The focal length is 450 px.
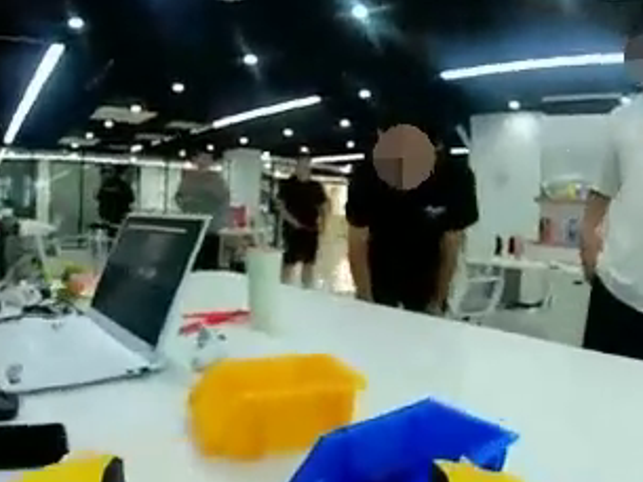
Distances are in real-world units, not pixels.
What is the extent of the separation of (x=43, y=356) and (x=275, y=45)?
3.80 m

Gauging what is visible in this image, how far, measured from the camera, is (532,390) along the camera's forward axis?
0.63 metres

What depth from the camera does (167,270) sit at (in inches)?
27.40

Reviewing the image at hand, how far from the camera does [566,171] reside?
3560 mm

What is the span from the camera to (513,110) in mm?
4854

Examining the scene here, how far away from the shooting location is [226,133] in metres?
5.39

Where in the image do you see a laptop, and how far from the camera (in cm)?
(95, 312), 82.3 cm

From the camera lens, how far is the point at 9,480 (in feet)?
0.96

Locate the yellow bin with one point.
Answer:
(268, 400)

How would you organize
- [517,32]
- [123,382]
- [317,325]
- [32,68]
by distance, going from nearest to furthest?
[123,382] → [317,325] → [517,32] → [32,68]

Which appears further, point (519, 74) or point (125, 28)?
point (519, 74)

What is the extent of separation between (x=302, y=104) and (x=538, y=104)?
9.337 ft

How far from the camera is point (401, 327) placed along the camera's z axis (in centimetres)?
102.9

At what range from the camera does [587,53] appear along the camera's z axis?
310.0 cm

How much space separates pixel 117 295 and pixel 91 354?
0.16 m

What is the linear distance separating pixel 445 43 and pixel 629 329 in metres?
3.29

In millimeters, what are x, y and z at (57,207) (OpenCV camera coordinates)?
(-3396, -468, 5025)

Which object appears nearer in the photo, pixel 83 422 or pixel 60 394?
pixel 83 422

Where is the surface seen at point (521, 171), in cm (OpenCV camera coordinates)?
(232.2, -80.5, 472.1)
